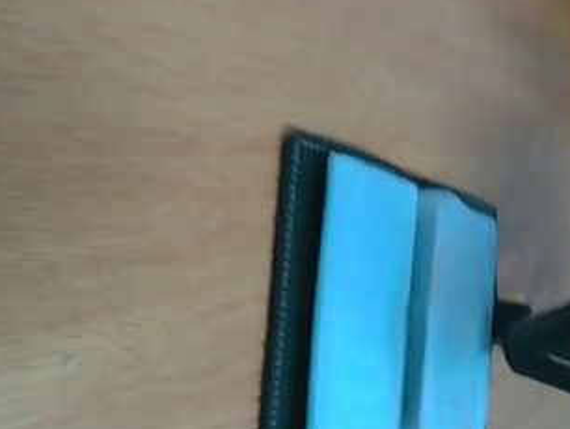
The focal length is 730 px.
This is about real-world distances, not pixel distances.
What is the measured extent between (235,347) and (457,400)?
121mm

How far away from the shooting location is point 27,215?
6.08 inches

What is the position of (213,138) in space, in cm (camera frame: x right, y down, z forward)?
(-2.0, -2.1, 20.3)

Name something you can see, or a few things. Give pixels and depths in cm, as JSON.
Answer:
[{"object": "card holder", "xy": [379, 310], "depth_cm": 25.9}]

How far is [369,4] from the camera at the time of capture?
27.1 cm

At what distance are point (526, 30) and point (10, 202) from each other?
31.2 centimetres

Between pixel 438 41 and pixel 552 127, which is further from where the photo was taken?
pixel 552 127

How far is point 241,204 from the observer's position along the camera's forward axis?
0.698 ft

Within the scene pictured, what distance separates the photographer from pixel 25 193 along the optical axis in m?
0.154

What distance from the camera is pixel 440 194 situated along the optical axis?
0.938ft

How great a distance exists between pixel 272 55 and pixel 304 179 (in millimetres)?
39

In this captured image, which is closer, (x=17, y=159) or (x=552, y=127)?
(x=17, y=159)

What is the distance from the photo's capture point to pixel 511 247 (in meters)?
0.376

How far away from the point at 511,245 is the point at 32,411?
277 millimetres

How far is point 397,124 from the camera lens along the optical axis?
0.942 feet

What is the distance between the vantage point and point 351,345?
24.5cm

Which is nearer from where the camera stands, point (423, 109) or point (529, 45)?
point (423, 109)

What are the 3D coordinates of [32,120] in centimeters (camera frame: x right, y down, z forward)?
(-5.6, -2.1, 15.6)
